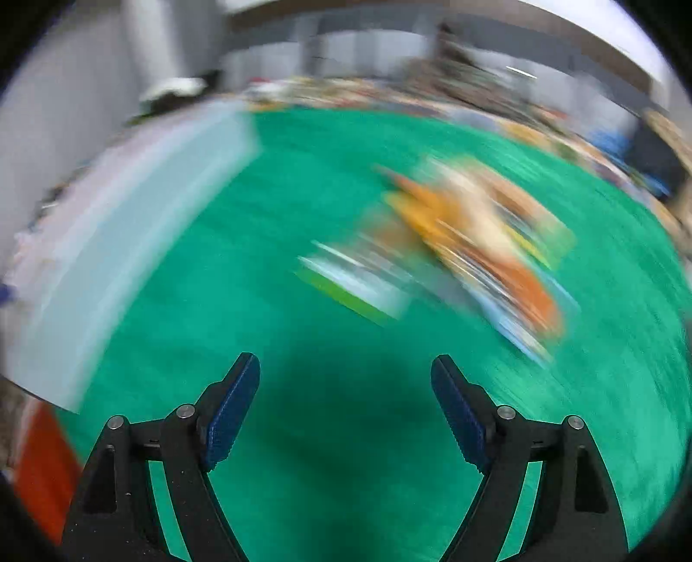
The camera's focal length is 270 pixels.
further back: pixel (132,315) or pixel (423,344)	pixel (132,315)
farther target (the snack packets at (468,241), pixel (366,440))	snack packets at (468,241)
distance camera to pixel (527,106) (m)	0.611
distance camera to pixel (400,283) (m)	0.205
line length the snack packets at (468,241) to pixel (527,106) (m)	0.936
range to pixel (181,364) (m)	0.179
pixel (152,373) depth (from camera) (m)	0.175
